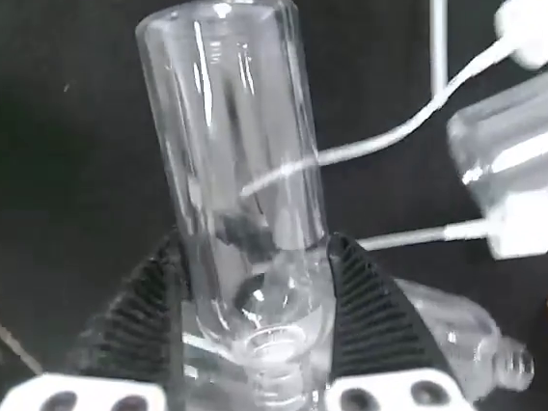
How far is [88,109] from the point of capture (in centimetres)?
16.2

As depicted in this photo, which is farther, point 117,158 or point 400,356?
point 117,158

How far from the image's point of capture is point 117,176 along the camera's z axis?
6.77 inches

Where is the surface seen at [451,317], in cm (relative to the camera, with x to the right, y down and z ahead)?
(7.7, 4.9, 19.3)

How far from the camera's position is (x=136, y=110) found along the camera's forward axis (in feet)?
0.532

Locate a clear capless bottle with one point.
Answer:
(236,128)

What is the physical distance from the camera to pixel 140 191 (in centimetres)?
17.5

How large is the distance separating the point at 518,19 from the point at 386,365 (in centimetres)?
11.9

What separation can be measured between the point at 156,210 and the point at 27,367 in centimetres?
10.5

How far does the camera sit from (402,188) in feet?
0.567

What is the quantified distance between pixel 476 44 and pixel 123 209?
0.146 metres

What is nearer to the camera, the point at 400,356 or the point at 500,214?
the point at 400,356

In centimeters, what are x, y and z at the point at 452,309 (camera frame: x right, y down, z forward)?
(7.7, 4.5, 19.2)

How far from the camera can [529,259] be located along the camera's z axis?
184mm

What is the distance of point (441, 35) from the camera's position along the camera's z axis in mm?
150

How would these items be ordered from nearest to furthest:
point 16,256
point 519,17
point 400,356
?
point 400,356 < point 519,17 < point 16,256

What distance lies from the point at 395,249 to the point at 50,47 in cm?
15.2

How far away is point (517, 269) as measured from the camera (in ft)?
0.611
